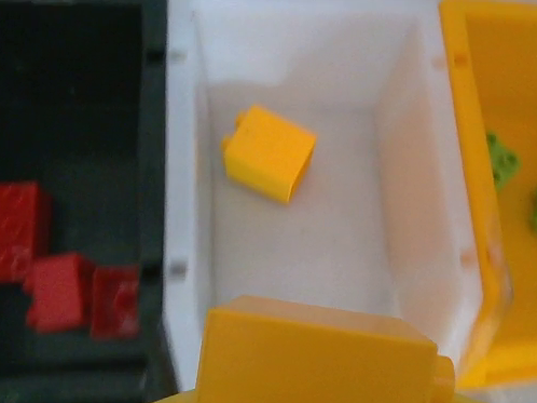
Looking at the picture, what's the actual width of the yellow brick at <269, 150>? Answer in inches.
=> 1.6 in
